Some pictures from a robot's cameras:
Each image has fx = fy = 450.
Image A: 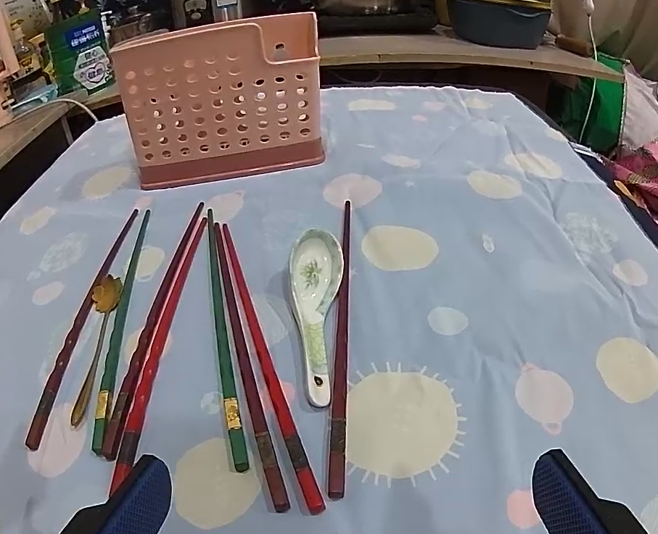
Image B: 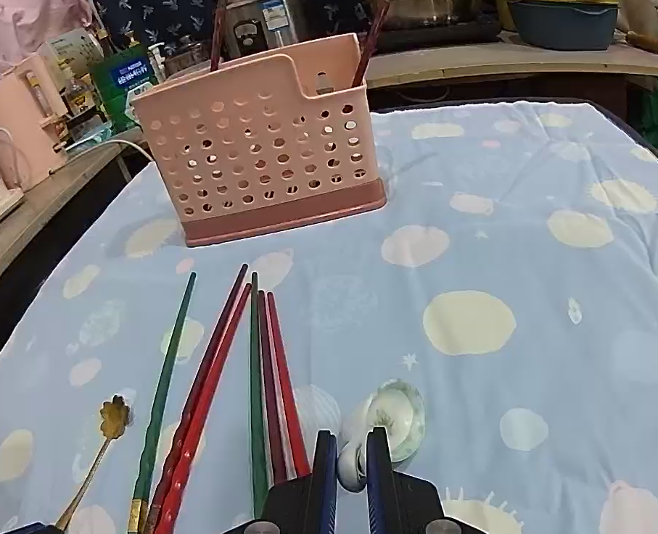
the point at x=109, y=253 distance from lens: 440 mm
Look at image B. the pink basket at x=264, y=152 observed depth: 349 mm
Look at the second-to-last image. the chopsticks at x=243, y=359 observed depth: 243 mm
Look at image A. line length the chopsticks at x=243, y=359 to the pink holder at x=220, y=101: 252 mm
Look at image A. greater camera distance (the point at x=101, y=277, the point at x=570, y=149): the point at x=570, y=149
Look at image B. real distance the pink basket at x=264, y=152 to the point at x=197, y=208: 81 mm
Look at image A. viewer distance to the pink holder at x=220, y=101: 384 mm
